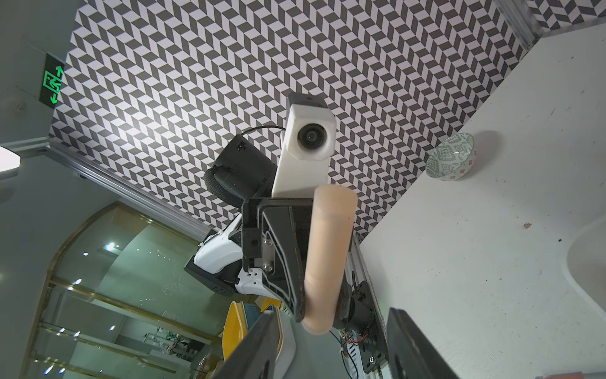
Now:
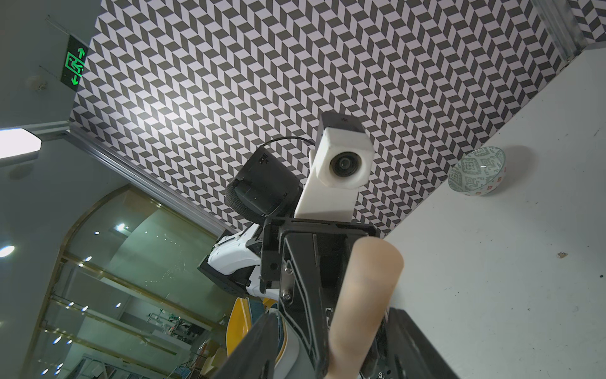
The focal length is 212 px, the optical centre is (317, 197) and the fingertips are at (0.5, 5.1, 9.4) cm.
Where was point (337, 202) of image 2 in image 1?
[310, 177]
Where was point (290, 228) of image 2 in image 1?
[267, 203]
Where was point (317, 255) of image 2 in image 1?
[292, 222]
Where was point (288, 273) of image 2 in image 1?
[268, 245]
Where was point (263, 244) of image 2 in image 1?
[242, 224]
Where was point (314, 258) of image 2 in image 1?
[290, 225]
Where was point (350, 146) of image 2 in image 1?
[314, 118]
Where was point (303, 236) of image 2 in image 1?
[280, 209]
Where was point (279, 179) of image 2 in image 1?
[257, 166]
